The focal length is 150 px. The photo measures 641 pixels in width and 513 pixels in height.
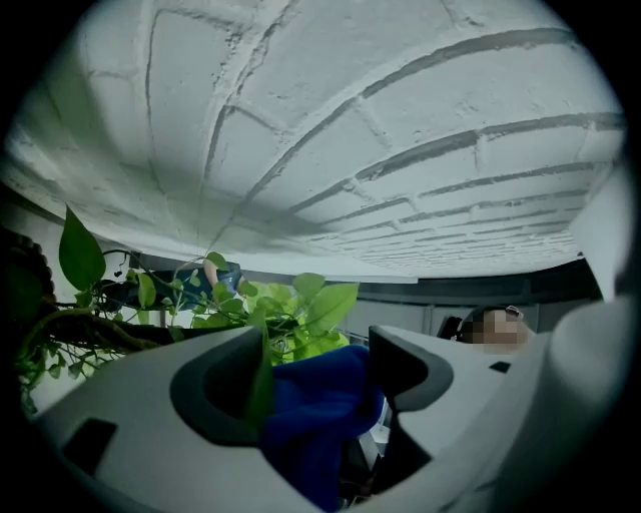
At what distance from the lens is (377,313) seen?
214.1cm

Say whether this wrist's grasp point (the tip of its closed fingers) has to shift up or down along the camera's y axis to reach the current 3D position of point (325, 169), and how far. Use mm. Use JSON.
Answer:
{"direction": "up", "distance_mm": 140}

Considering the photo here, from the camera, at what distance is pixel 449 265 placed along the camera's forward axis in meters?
0.650

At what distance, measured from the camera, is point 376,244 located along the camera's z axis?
0.401 m

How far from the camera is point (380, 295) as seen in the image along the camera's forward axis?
2377 mm

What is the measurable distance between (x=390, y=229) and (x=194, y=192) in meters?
0.345

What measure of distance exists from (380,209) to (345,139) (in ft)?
0.426

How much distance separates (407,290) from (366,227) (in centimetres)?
225.1

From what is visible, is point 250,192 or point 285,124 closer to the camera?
point 285,124

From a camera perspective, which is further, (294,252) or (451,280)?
(451,280)

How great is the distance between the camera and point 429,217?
0.210 m

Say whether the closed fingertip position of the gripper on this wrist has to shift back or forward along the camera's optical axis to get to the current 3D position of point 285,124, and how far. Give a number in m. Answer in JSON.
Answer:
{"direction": "back", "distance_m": 0.019}

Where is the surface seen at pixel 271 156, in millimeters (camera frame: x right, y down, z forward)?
(-45, -93, 124)

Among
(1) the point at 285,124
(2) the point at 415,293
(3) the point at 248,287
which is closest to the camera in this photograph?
(1) the point at 285,124

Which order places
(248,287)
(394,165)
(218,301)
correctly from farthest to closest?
(248,287)
(218,301)
(394,165)

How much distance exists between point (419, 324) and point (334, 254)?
1880 millimetres

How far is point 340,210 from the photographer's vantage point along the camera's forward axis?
0.226 m

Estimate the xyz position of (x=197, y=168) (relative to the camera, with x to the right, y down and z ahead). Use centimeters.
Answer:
(-13.9, -10.0, 13.1)

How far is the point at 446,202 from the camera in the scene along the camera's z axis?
162 mm

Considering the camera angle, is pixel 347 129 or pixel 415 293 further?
pixel 415 293

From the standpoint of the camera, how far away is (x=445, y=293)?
165.9cm

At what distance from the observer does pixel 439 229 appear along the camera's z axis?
24.9 cm

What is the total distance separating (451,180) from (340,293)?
1.220 feet

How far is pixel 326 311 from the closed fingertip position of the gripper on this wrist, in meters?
0.336

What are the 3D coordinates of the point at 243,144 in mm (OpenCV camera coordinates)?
(-67, -98, 108)

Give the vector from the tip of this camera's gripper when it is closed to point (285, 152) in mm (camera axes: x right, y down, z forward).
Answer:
(-38, -147, 10)

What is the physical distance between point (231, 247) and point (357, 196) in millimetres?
571
